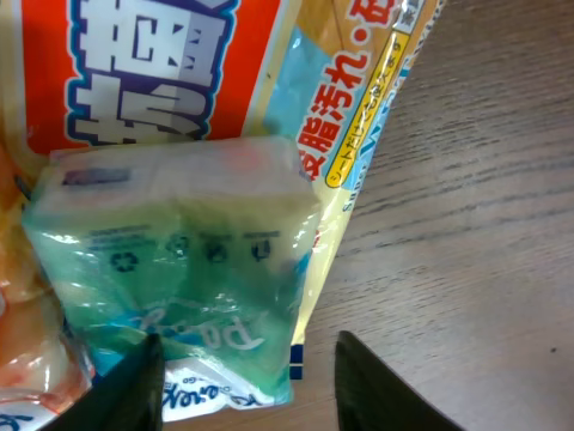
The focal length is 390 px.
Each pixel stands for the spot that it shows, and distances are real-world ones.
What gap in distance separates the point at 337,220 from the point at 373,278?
0.060 metres

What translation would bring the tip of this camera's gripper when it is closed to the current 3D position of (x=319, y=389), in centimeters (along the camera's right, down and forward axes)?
(2.4, 4.4, 8.1)

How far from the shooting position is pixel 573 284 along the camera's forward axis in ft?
0.650

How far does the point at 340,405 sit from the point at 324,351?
7.6 cm

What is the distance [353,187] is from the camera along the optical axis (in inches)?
3.97

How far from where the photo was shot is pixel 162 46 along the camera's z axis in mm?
71

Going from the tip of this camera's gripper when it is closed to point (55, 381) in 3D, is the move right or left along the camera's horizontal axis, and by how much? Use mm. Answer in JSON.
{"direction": "left", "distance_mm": 37}

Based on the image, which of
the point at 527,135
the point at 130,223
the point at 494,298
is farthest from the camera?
the point at 494,298

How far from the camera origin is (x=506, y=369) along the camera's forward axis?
21.5cm

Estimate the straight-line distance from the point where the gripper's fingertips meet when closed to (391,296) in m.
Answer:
0.086

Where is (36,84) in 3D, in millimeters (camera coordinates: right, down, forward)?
(-47, -24, 68)

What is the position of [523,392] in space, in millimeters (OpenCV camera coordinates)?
(133, 100, 231)

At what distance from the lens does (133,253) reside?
61 millimetres

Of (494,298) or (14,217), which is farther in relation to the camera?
(494,298)

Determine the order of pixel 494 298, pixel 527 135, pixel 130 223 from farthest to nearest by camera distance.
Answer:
1. pixel 494 298
2. pixel 527 135
3. pixel 130 223

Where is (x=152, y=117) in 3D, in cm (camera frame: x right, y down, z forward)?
(-2.8, -2.0, 7.8)

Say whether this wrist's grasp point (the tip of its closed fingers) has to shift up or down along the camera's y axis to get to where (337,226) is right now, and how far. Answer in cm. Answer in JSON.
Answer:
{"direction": "up", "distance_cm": 3.1}

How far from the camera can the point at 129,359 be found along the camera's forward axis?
0.075m

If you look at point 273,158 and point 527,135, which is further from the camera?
point 527,135

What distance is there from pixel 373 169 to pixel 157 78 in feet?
0.266

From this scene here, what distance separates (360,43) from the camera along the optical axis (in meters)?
0.079

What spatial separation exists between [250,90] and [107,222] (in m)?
0.040

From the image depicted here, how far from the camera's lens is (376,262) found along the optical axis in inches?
5.99

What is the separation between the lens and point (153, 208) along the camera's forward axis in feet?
0.201

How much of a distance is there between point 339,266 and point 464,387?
0.120 metres
